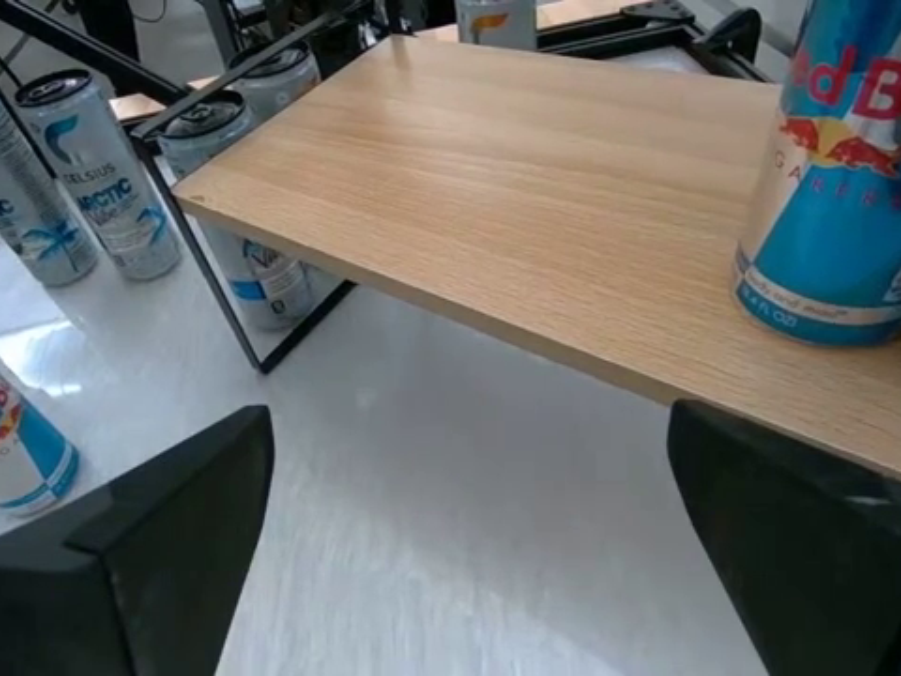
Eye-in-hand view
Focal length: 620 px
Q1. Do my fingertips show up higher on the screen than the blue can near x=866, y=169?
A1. no

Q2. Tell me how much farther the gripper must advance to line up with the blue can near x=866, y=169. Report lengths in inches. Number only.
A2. 2.3

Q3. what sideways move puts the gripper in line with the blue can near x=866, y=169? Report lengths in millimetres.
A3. right by 100

